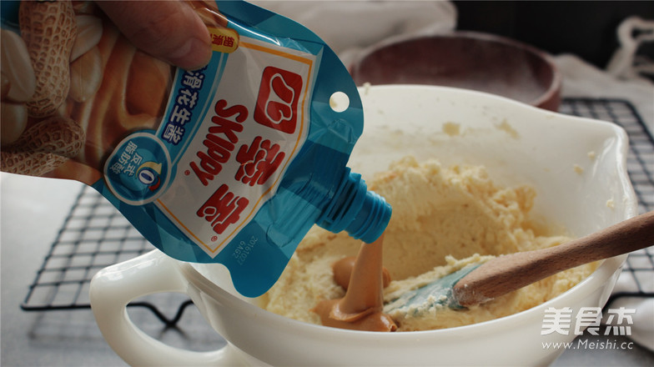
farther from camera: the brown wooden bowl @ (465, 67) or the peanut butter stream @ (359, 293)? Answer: The brown wooden bowl, by depth.
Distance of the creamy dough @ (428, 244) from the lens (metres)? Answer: About 0.493 m.
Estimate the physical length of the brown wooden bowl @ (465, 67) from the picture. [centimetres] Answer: Maybe 16.7 cm.
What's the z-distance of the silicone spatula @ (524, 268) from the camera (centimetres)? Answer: I'd estimate 38.2 cm.
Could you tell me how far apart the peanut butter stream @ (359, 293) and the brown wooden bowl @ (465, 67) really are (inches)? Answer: They're about 13.6 in apart.
